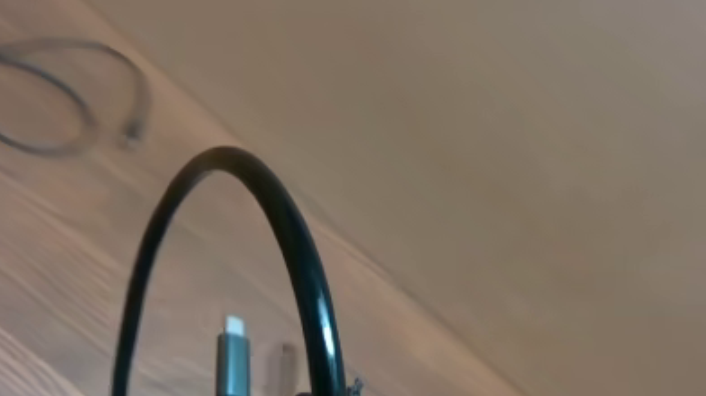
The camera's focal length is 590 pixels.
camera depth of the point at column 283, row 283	0.691 m.
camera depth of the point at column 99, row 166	0.628 m.
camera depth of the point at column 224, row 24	0.695 m.
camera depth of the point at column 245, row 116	0.759 m.
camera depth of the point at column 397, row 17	0.614 m.
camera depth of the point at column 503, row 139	0.643 m.
